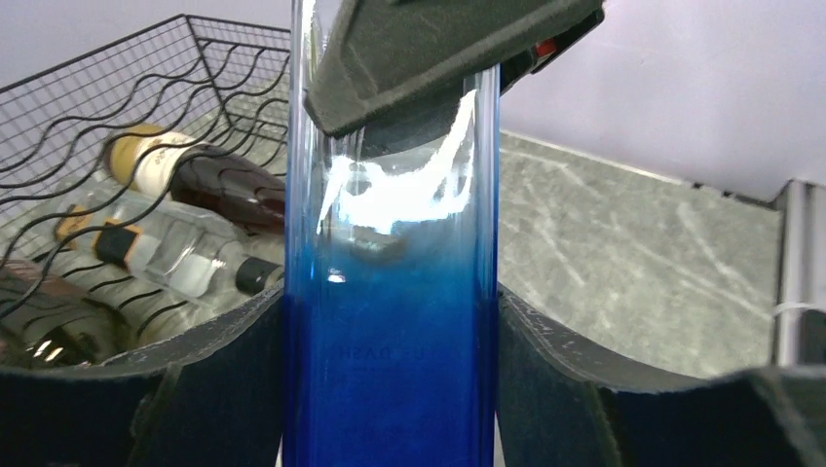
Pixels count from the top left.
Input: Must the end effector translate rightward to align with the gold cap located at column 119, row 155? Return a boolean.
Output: False
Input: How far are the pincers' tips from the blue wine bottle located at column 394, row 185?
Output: About 4.6 cm.
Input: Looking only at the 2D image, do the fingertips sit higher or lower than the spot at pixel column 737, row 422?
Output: Higher.
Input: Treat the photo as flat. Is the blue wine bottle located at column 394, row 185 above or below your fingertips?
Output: Above.
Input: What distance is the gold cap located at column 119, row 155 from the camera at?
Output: About 41.0 cm.
